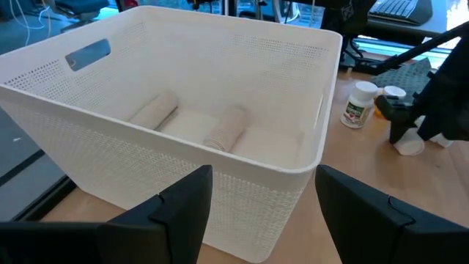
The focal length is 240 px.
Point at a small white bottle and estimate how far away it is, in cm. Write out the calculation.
Pixel: (360, 102)
Edge pixels: (349, 126), (370, 83)
Size in pixels = √((370 - 349)² + (126 - 83)²) = 48 px
Real size ≈ 10.1 cm
Depth = focal length × real size / size in pixels = 240 × 10.1 / 48 = 50.5 cm
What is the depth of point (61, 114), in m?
0.217
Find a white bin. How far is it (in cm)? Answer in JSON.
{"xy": [254, 64], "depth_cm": 43.1}
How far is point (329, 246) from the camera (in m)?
0.336
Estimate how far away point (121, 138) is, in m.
0.207
